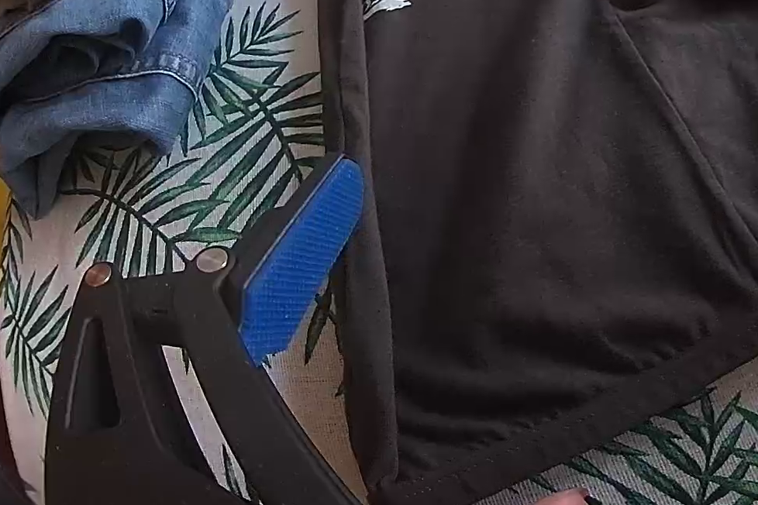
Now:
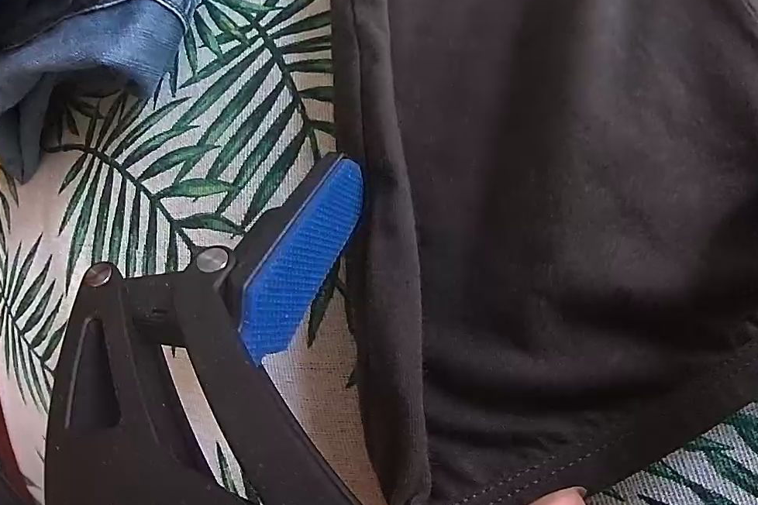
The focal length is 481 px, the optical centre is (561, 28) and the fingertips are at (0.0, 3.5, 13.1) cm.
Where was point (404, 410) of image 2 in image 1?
[381, 410]
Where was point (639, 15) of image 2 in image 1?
[572, 105]
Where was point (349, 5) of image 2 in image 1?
[337, 89]
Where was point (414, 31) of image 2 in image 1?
[388, 115]
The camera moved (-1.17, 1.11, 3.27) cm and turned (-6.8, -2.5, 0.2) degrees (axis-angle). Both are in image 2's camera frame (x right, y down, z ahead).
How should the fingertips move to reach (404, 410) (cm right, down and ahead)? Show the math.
Match in image 1: (381, 410)
Lens distortion: too large to triangulate
Estimated depth ≈ 7.2 cm
Right of the camera ≈ -3.2 cm
Down from the camera ≈ 7.9 cm
Offset = (right, down, depth) − fingertips = (-3.2, 7.9, 7.2) − (0.0, 3.5, 13.1) = (-3.2, 4.4, -5.9) cm
Would the fingertips close on that exact spot? no
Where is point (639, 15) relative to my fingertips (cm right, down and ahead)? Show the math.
Match in image 1: (572, 105)
Lens distortion: small
With the camera's turn undone = (572, 105) rotated by (6.8, 2.5, -0.2) degrees = (593, 47)
Disparity in x = 593 − 639 = -46 px
Pixels from centre = 593 − 561 = 32 px
Depth = (focal length × move right − pixels from centre × move ahead) ÷ disparity = (481 × (-1.17) − 32 × 3.27) ÷ (-46) = (-562.77 − 104.64) ÷ (-46) = -667.41 ÷ (-46) = 14.5 cm
Right of the camera = (x − centre x) × depth ÷ focal length = (639 − 561) × 14.5 ÷ 481 = 2.4 cm
Down from the camera = (y − centre y) × depth ÷ focal length = (15 − 28) × 14.5 ÷ 481 = -0.4 cm
Offset = (right, down, depth) − fingertips = (2.4, -0.4, 14.5) − (0.0, 3.5, 13.1) = (2.4, -3.9, 1.4) cm
Would the fingertips close on that exact spot? no
